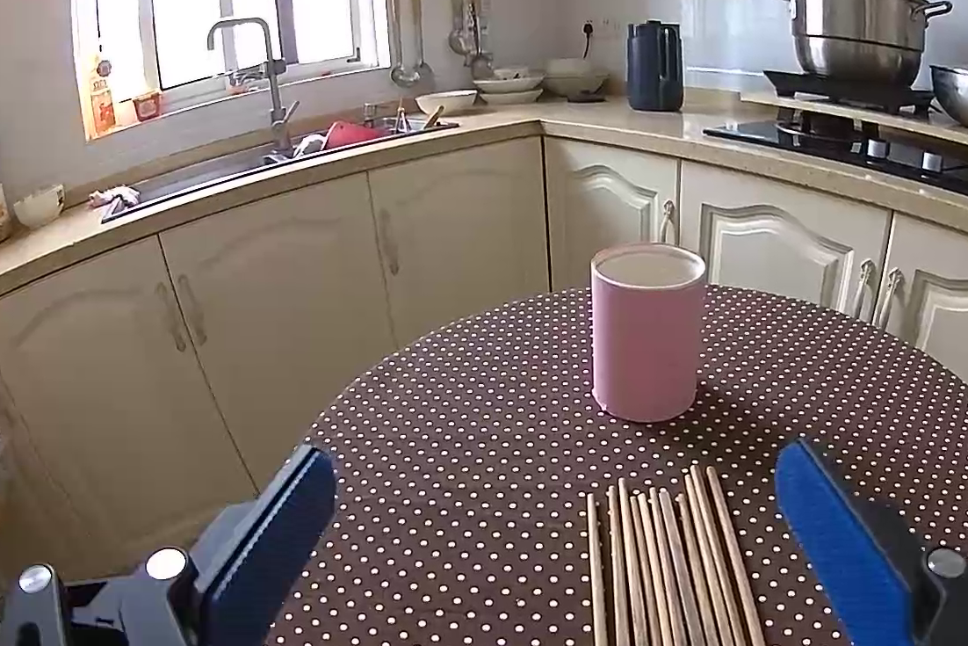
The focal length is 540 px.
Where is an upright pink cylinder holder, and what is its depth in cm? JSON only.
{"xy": [648, 345], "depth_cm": 36.8}
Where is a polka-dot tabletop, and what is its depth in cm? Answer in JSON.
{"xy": [462, 587], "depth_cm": 27.0}
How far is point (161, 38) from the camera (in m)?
1.119
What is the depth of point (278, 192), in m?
0.905
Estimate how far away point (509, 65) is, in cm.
175.9
